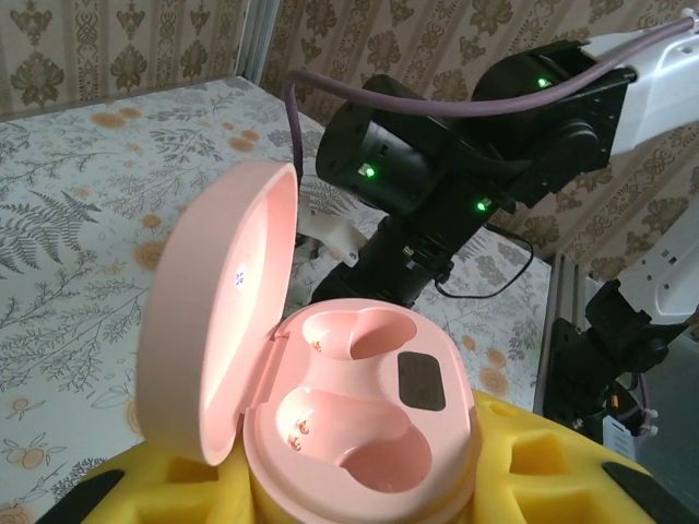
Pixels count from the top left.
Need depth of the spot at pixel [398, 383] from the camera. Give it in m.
Looks like 0.077 metres.

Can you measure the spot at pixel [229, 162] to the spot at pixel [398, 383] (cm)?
approx 59.5 centimetres

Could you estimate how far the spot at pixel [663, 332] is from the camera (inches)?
The camera is 17.5 inches from the spot at pixel [663, 332].

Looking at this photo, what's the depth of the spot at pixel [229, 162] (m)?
That's 0.617 metres.

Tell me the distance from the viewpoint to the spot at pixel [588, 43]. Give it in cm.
I'd estimate 25.9 centimetres.

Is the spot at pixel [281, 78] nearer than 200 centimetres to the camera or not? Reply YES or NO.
YES

